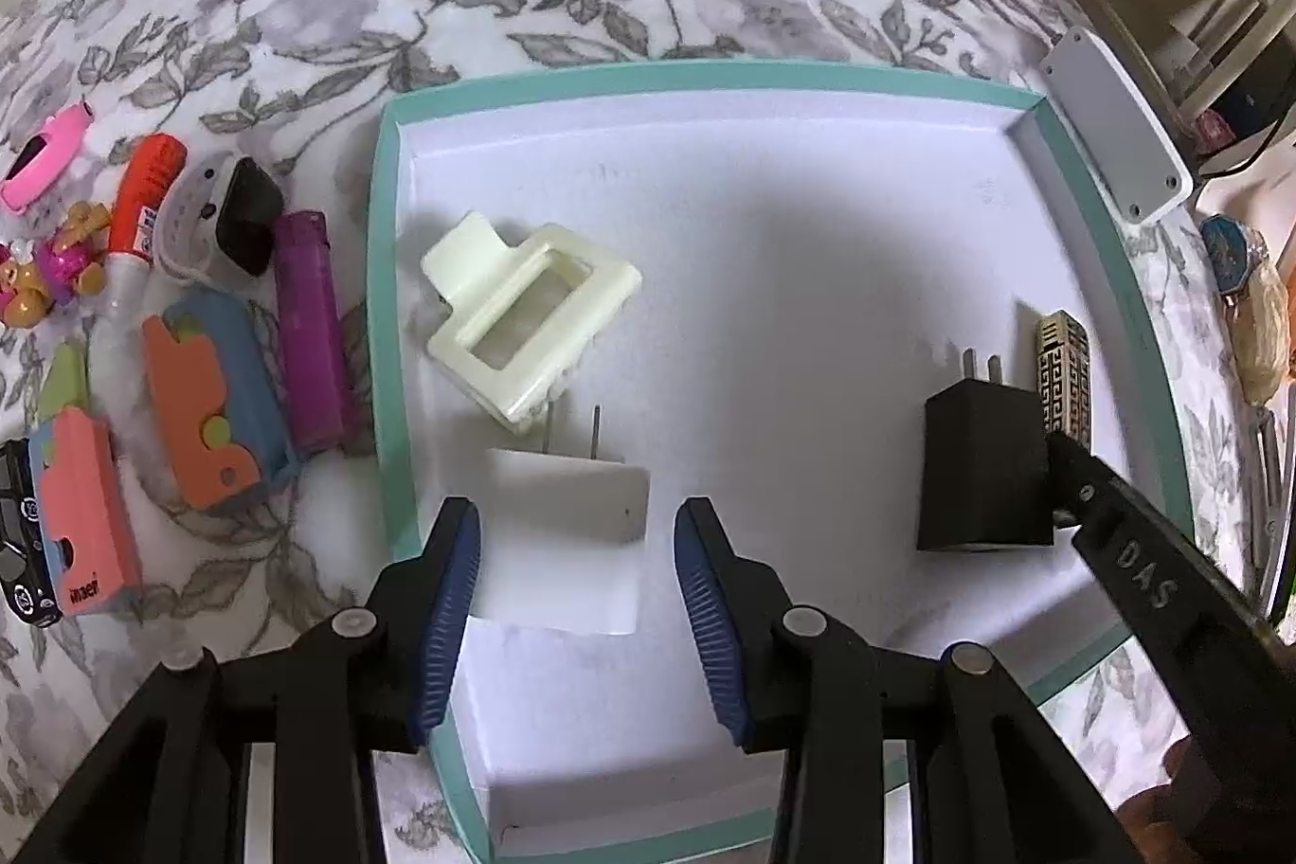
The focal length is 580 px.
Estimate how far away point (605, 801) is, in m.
0.133
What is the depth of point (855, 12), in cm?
22.7
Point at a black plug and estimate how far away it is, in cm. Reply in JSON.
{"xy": [987, 442], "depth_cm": 13.7}
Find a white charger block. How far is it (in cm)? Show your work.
Pixel: (561, 524)
Edges: (549, 628), (567, 456)
Span in pixels = √((567 - 549)² + (628 - 456)²) = 173 px
Actual span ≈ 4.1 cm
Distance from the camera = focal length · actual span / span in pixels = 580 · 4.1 / 173 = 13.7 cm
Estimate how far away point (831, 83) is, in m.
0.184
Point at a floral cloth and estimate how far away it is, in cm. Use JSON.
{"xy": [266, 32], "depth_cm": 20.7}
